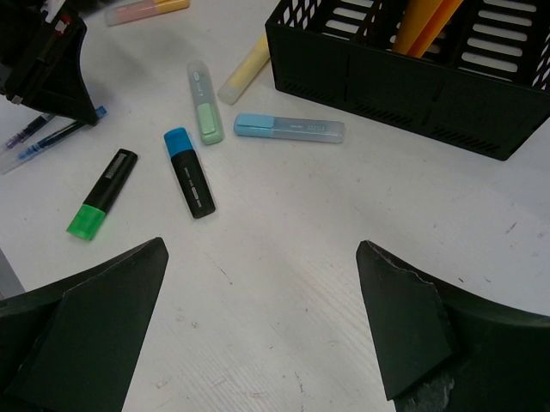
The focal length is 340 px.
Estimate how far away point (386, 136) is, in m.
0.349
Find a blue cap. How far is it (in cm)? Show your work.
Pixel: (176, 139)
Opposite edges: (166, 145), (188, 137)
Span in the image = √((188 - 166)² + (145 - 137)²) = 23 px
Physical span ≈ 2.6 cm
Depth = focal length · physical span / span in the image = 340 · 2.6 / 23 = 38.4 cm
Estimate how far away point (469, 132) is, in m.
0.313
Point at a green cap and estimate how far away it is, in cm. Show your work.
Pixel: (87, 222)
Opposite edges: (78, 236), (95, 208)
Span in the image = √((95 - 78)² + (236 - 208)²) = 33 px
Physical span ≈ 3.2 cm
Depth = focal length · physical span / span in the image = 340 · 3.2 / 33 = 33.0 cm
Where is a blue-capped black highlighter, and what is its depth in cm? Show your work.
Pixel: (186, 163)
Opposite edges: (177, 177), (201, 168)
Span in the image = √((201 - 177)² + (177 - 168)²) = 26 px
Physical span ≈ 2.6 cm
Depth = focal length · physical span / span in the image = 340 · 2.6 / 26 = 34.0 cm
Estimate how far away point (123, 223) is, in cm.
34.7
